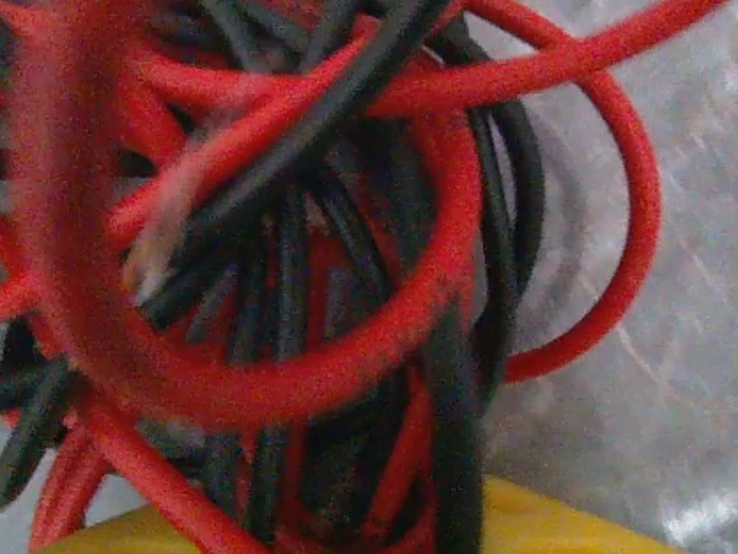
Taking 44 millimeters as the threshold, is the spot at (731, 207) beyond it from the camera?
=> Yes
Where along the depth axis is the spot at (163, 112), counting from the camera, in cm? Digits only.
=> 6.2
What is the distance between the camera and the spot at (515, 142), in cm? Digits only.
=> 7.6
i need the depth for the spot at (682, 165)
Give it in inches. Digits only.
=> 3.5
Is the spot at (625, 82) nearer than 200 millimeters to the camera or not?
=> Yes
